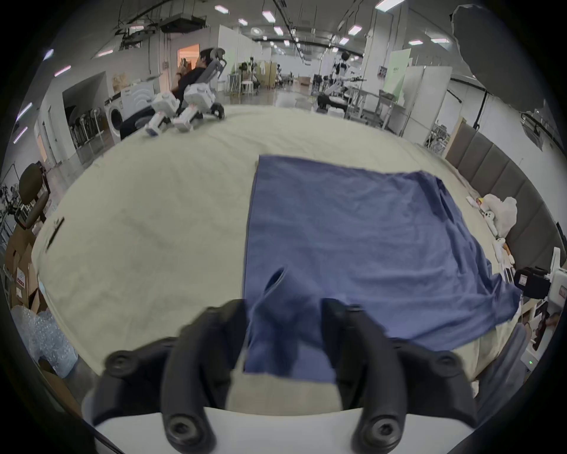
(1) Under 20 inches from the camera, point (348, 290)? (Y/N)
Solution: Y.
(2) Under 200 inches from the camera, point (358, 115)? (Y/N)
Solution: Y.
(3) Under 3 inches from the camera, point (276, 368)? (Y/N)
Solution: N.
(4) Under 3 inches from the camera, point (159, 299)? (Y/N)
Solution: N.
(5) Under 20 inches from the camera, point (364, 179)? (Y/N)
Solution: Y.
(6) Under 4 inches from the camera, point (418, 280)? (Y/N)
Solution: N.
